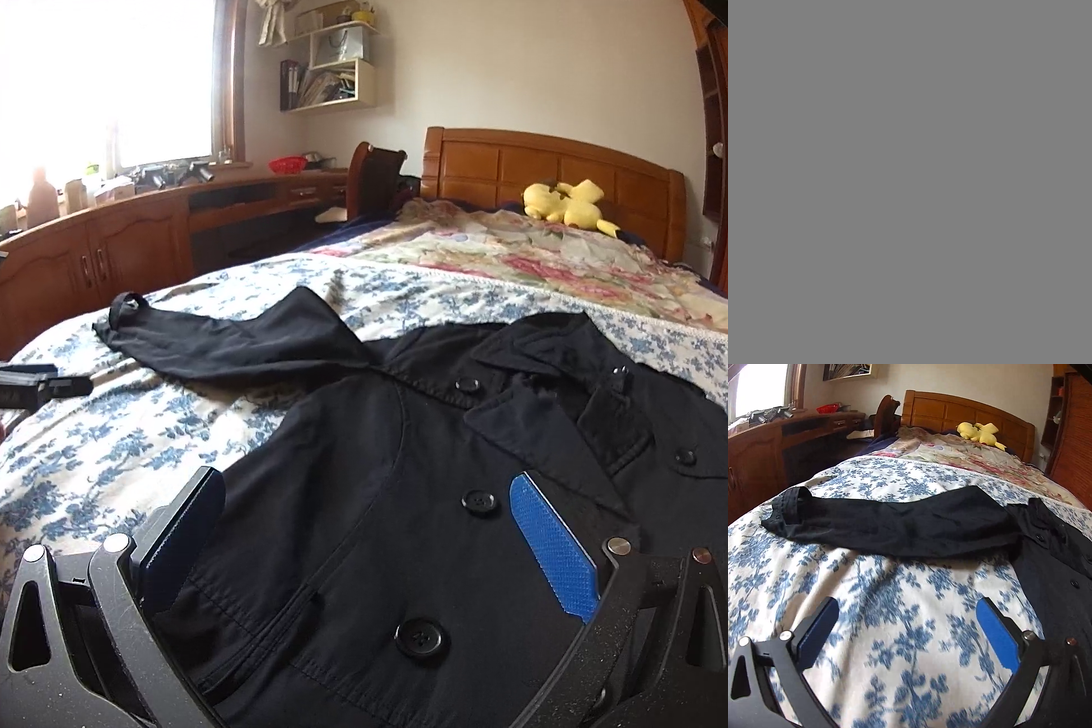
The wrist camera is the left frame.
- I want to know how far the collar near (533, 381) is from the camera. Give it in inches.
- 12.5 inches.
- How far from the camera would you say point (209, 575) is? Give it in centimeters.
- 13.8 centimeters.
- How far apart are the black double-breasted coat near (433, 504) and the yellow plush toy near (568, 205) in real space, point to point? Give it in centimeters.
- 158.4 centimeters.
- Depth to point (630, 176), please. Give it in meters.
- 1.140 meters.
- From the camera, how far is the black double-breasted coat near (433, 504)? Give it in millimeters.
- 202 millimeters.
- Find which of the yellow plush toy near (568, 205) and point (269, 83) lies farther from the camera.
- Point (269, 83).
